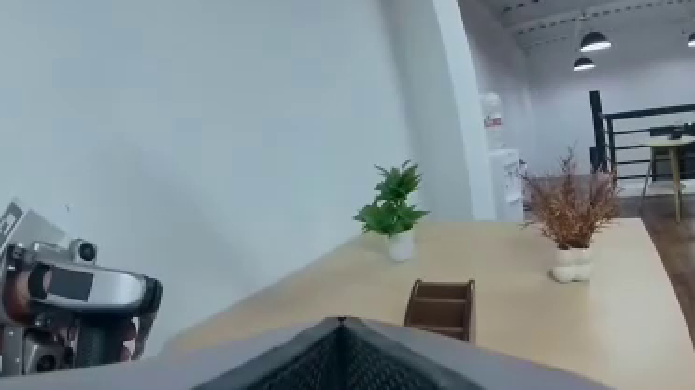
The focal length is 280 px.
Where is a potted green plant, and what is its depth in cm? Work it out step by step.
Pixel: (391, 215)
Edges: (383, 236), (414, 164)
Size in pixels = sqrt((414 - 383)^2 + (236 - 164)^2) = 78 px
Actual size: about 21.7 cm
Depth = focal length * actual size / size in pixels = 280 * 21.7 / 78 = 77.9 cm
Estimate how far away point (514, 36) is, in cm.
372.5
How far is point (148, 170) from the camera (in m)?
0.598
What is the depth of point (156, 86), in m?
0.616
